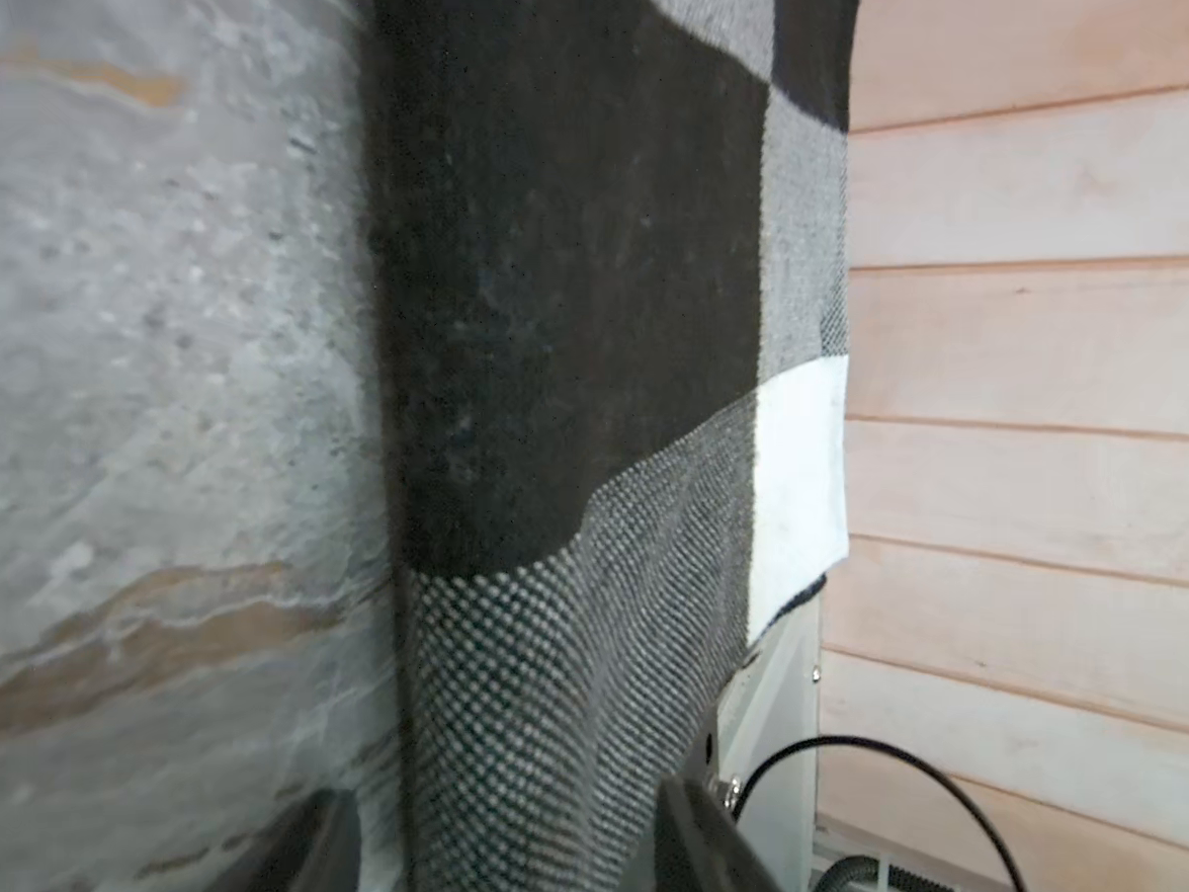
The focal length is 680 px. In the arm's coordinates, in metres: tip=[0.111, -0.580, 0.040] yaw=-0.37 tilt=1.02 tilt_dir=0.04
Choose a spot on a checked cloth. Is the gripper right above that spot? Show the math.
Checked cloth: at (564, 222)
Spot straight below the gripper: (510, 803)
Offset right in the image ≈ 0.007 m
Offset up in the image ≈ 0.074 m
Image right, in the arm's axes = (cos(yaw), sin(yaw)) = (cos(-0.37), sin(-0.37)) = (0.932, -0.362)
Image up, in the arm's axes = (-sin(yaw), cos(yaw)) = (0.362, 0.932)
Move = offset right × image right + offset up × image up = 0.007 × (0.932, -0.362) + 0.074 × (0.362, 0.932) = (0.033, 0.066) m
Target = tip + move = (0.111, -0.580) + (0.033, 0.066) = (0.144, -0.514) m
Distance to move = √(0.033² + 0.066²) = 0.074 m
Lined up (within 0.02 m)? 0.074 ≥ 0.02, so no
